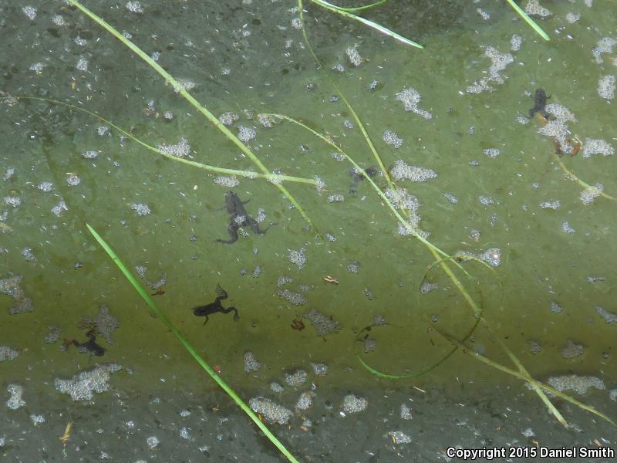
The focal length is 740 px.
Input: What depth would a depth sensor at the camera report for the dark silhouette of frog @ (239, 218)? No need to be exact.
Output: 65 cm
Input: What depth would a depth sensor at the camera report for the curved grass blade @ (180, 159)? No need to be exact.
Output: 65 cm
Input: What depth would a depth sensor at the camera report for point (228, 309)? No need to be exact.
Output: 65 cm
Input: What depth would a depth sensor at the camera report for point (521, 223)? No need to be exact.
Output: 65 cm
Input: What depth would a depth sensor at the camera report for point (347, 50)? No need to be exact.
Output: 66 cm
